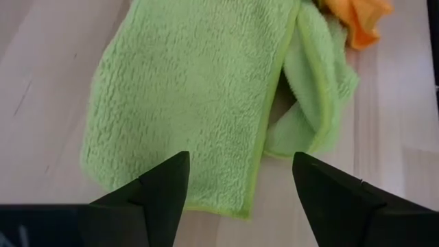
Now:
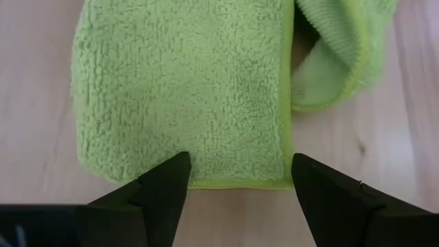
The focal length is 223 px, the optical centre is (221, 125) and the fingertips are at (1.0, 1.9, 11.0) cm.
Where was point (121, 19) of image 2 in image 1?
[142, 50]
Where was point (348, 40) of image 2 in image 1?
[316, 111]
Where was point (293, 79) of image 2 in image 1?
[269, 132]
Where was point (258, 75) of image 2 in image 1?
[242, 122]
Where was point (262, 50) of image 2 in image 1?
[249, 103]
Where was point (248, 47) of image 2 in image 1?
[239, 98]
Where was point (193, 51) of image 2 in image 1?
[193, 87]
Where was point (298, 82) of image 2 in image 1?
[273, 135]
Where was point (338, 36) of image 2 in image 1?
[310, 107]
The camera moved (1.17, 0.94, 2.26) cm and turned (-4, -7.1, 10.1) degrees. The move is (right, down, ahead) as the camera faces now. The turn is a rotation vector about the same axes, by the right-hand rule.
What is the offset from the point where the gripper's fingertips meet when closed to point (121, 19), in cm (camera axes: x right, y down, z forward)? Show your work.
Match in image 1: (142, 50)
Lens distortion: small
Corrected for the turn = (142, 50) rotated by (4, 7.1, -10.1) degrees = (157, 48)
Shift in x = 157 − 121 = 36 px
Pixels from centre = 157 − 221 = -64 px
Depth = (focal length × move right − pixels from centre × move ahead) ÷ shift = (223 × 1.17 − (-64) × 2.26) ÷ 36 = (260.91 − (-144.64)) ÷ 36 = 405.55 ÷ 36 = 11.3 cm
Right of the camera = (x − centre x) × depth ÷ focal length = (121 − 221) × 11.3 ÷ 223 = -5.1 cm
Down from the camera = (y − centre y) × depth ÷ focal length = (19 − 125) × 11.3 ÷ 223 = -5.4 cm
Offset = (right, down, depth) − fingertips = (-5.1, -5.4, 11.3) − (1.0, 1.9, 11.0) = (-6.1, -7.3, 0.3) cm
If I closed now, would that point be between the fingertips? no
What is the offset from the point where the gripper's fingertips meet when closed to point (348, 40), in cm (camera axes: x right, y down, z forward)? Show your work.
Match in image 1: (316, 111)
Lens distortion: small
Corrected for the turn = (316, 111) rotated by (4, 7.1, -10.1) degrees = (346, 74)
Shift in y = 74 − 40 = 34 px
Pixels from centre = 74 − 125 = -51 px
Depth = (focal length × move down − pixels from centre × move ahead) ÷ shift = (223 × 0.94 − (-51) × 2.26) ÷ 34 = (209.62 − (-115.26)) ÷ 34 = 324.88 ÷ 34 = 9.6 cm
Right of the camera = (x − centre x) × depth ÷ focal length = (348 − 221) × 9.6 ÷ 223 = 5.5 cm
Down from the camera = (y − centre y) × depth ÷ focal length = (40 − 125) × 9.6 ÷ 223 = -3.7 cm
Offset = (right, down, depth) − fingertips = (5.5, -3.7, 9.6) − (1.0, 1.9, 11.0) = (4.5, -5.6, -1.4) cm
If I closed now, would that point be between the fingertips? no
